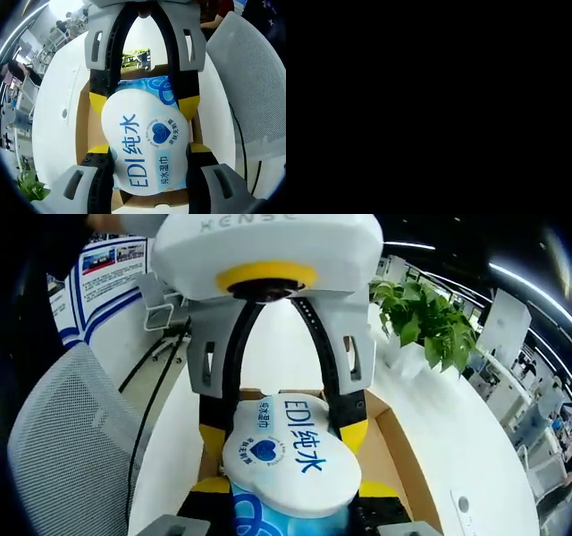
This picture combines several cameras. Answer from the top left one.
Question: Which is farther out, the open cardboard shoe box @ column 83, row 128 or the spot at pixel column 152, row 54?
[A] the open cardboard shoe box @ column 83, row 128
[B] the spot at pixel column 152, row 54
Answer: B

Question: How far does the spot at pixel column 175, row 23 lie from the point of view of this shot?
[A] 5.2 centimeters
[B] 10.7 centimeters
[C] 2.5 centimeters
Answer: A

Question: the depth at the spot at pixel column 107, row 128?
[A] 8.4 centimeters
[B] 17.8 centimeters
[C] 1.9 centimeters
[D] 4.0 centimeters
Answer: A

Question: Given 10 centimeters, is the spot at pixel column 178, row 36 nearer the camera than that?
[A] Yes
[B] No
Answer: A

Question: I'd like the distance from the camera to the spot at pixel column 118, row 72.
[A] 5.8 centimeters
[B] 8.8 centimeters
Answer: B

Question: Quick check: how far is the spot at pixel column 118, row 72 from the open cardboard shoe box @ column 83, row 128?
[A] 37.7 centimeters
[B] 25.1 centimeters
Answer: B

